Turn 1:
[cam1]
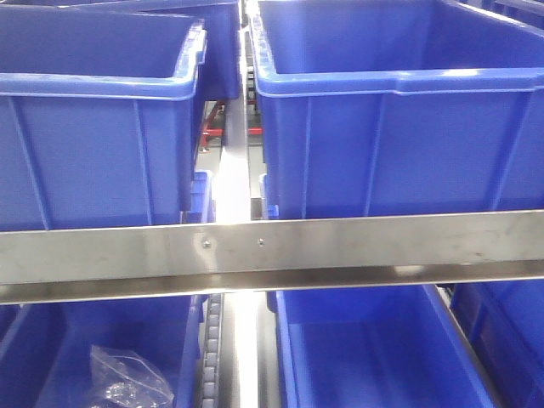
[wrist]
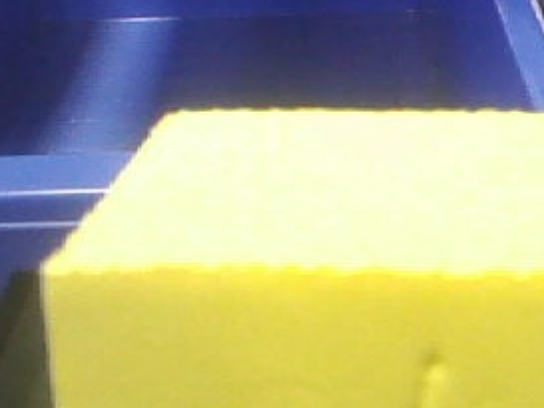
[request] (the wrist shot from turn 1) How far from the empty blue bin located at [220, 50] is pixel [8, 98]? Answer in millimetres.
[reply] 161 millimetres
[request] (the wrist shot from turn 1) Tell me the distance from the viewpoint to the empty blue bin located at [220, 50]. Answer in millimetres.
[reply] 774 millimetres
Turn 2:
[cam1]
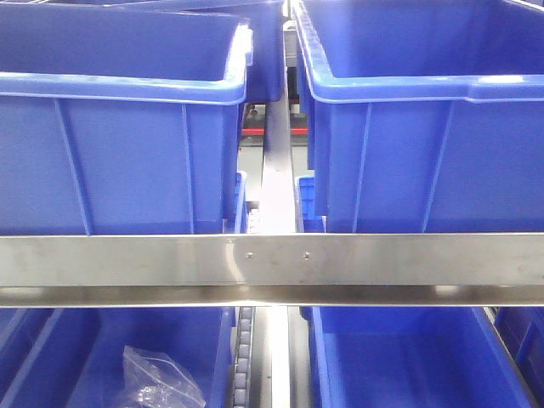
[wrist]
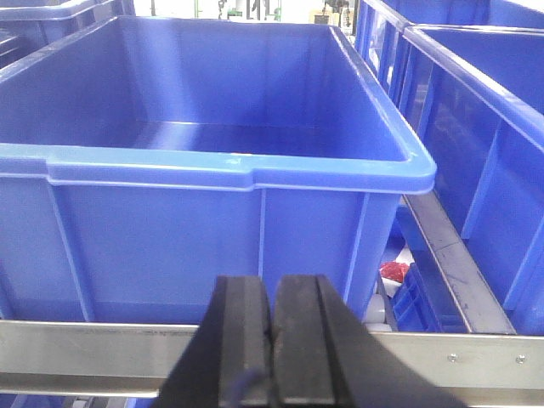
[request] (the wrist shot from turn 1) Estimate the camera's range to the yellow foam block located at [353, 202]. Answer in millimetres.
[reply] 82 millimetres
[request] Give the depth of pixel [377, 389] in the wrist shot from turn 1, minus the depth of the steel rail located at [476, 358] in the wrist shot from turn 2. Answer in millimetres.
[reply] -270 millimetres
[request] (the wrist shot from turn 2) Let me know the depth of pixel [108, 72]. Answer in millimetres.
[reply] 605 millimetres
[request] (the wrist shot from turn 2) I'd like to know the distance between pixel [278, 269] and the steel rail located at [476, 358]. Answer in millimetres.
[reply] 185 millimetres
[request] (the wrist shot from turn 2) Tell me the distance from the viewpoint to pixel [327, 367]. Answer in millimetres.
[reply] 87 millimetres
